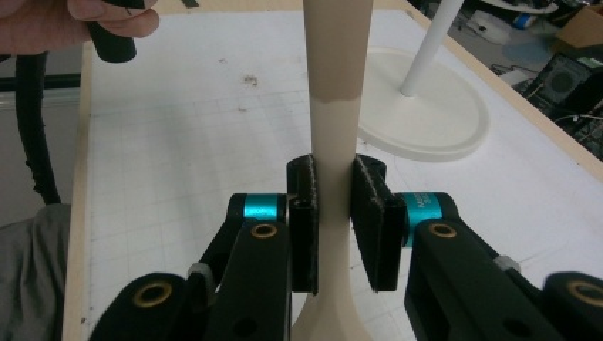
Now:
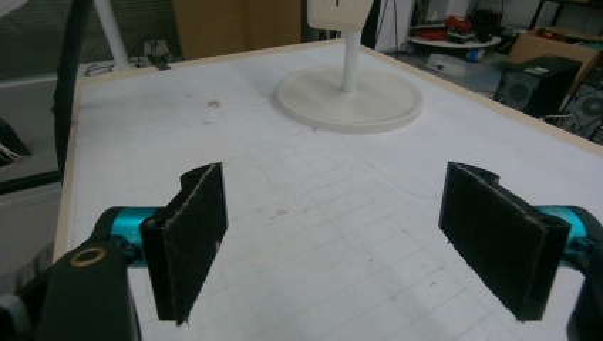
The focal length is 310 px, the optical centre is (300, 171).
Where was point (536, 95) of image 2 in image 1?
[579, 90]
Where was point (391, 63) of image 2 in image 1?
[454, 52]
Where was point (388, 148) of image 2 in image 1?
[445, 188]
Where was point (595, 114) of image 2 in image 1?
out of view
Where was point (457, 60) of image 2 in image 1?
[502, 23]
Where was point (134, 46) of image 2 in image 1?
out of view
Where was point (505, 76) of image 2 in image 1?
[554, 60]
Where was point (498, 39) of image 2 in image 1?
[555, 6]
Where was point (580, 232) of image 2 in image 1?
on the gripper
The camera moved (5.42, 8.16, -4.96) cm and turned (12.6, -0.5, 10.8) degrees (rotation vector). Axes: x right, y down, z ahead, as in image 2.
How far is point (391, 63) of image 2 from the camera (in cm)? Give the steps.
In image 1: (454, 52)
Lens distortion: small
Without the rotation = (454, 52) rotated by (-12.6, 0.5, -10.8) degrees = (430, 100)
Disparity in x = 430 - 391 = 39 px
Pixels from centre = 430 - 300 = 130 px
Depth = (focal length * move right - pixels from centre * move ahead) / disparity = (310 * 5.42 - 130 * (-4.96)) / 39 = (1680.2 - (-644.8)) / 39 = 2325 / 39 = 59.6 cm
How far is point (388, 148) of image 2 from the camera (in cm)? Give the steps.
In image 1: (445, 188)
Lens distortion: small
Without the rotation = (445, 188) rotated by (-12.6, 0.5, -10.8) degrees = (459, 229)
Disparity in y = 229 - 148 = 81 px
Pixels from centre = 229 - 171 = 58 px
Depth = (focal length * move down - pixels from centre * move ahead) / disparity = (310 * 8.16 - 58 * (-4.96)) / 81 = (2529.6 - (-287.68)) / 81 = 2817.28 / 81 = 34.8 cm
